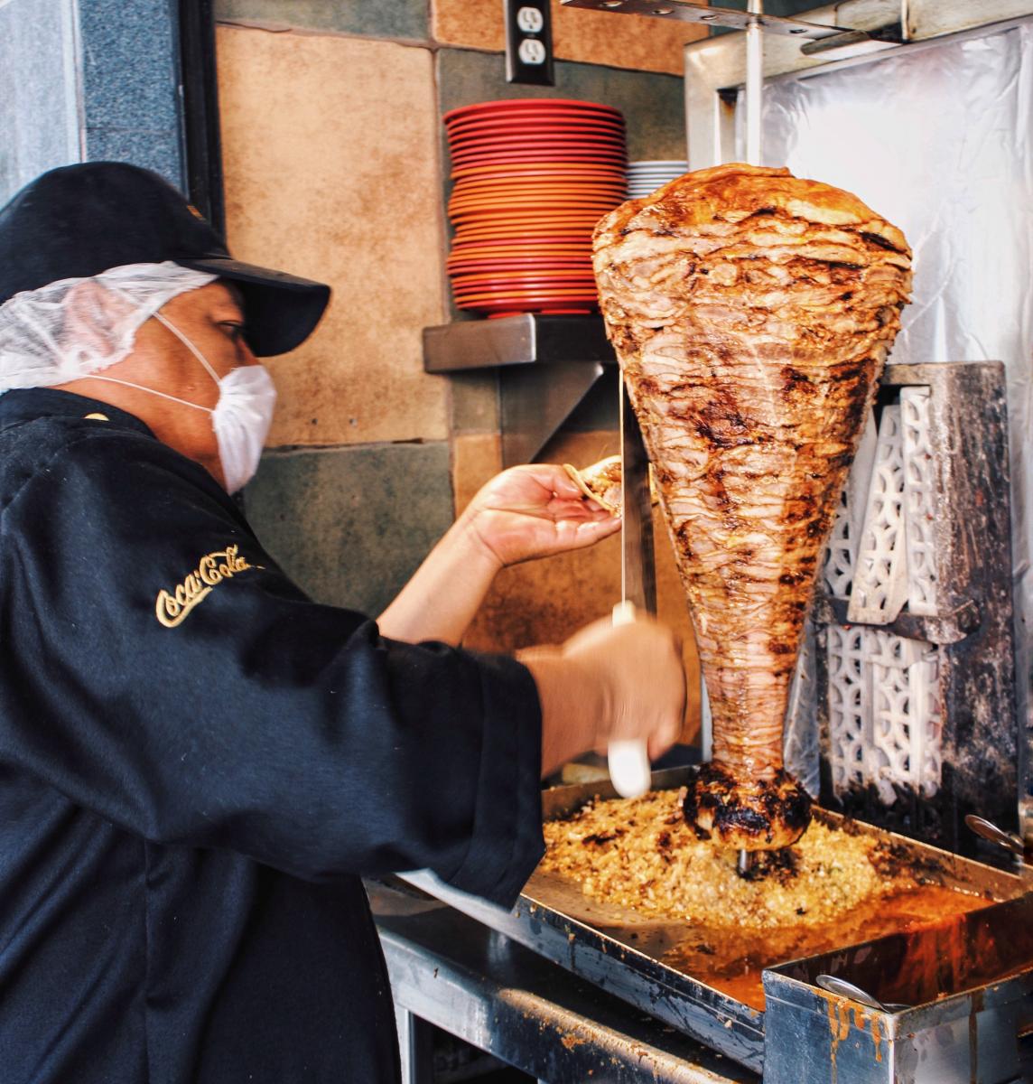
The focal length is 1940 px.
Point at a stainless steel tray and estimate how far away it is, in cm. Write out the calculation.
Position in the image: (647, 942)
Edges: (409, 882), (1024, 890)
Size in pixels = sqrt((1024 - 409)^2 + (890 - 882)^2) = 615 px
Actual size ≈ 58.9 cm
Distance = focal length * actual size / size in pixels = 1940 * 58.9 / 615 = 185.8 cm
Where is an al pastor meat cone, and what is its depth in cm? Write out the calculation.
Position in the image: (751, 430)
Edges: (746, 847), (751, 170)
Size in pixels = sqrt((751 - 746)^2 + (847 - 170)^2) = 677 px
Actual size ≈ 62.6 cm
Distance = focal length * actual size / size in pixels = 1940 * 62.6 / 677 = 179.4 cm
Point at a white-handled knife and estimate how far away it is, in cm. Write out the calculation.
Position in the image: (632, 584)
Edges: (622, 375), (632, 795)
Size in pixels = sqrt((632 - 622)^2 + (795 - 375)^2) = 420 px
Actual size ≈ 42.7 cm
Distance = focal length * actual size / size in pixels = 1940 * 42.7 / 420 = 197.2 cm
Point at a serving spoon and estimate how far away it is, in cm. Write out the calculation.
Position in the image: (856, 994)
Edges: (816, 977), (902, 1012)
Size in pixels = sqrt((902 - 816)^2 + (1012 - 977)^2) = 93 px
Actual size ≈ 7.4 cm
Distance = focal length * actual size / size in pixels = 1940 * 7.4 / 93 = 154.4 cm
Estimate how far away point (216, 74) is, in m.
2.514
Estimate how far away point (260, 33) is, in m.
2.591
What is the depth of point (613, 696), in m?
1.508
